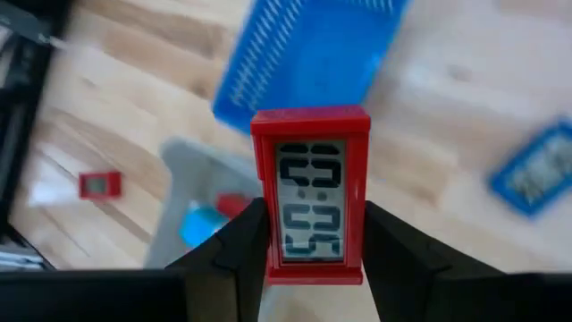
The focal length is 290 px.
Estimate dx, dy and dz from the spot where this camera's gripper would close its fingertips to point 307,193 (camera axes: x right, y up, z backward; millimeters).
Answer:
(-4, 9, 16)

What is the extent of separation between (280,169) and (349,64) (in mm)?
197

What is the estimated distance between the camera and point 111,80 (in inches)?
15.22

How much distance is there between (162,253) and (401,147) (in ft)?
0.828

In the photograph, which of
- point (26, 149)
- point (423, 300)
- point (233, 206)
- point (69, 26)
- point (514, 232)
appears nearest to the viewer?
point (423, 300)

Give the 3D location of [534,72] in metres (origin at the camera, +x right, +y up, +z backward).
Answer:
(0.180, 0.065, -0.208)

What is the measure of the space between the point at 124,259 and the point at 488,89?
0.432 m

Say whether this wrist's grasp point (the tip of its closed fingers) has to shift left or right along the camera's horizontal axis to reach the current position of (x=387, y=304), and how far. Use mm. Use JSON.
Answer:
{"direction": "right", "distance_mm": 17}

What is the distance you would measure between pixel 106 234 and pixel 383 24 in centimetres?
41.2

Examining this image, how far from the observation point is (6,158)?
45.8 centimetres

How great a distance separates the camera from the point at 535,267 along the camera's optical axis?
0.205m

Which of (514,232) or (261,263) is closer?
(261,263)

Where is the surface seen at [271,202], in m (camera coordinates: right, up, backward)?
(-0.005, -0.013, -0.094)

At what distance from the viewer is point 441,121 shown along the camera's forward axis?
0.756 ft

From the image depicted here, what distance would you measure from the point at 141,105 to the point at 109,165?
0.317ft

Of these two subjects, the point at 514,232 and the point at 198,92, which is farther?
the point at 198,92

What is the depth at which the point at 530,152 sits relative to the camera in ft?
0.650

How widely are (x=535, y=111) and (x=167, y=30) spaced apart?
0.374 meters

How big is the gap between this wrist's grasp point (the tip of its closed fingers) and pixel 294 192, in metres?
0.019

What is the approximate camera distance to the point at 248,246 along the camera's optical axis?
0.069 meters

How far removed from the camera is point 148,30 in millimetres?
360

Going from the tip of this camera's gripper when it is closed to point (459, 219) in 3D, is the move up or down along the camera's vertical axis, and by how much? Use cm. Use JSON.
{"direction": "down", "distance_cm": 2.5}

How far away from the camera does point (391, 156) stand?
245 millimetres

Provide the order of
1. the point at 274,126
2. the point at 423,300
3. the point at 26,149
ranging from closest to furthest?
1. the point at 423,300
2. the point at 274,126
3. the point at 26,149

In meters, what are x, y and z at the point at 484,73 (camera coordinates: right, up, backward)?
(0.152, 0.068, -0.219)

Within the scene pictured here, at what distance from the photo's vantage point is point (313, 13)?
10.65 inches

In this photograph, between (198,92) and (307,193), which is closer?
(307,193)
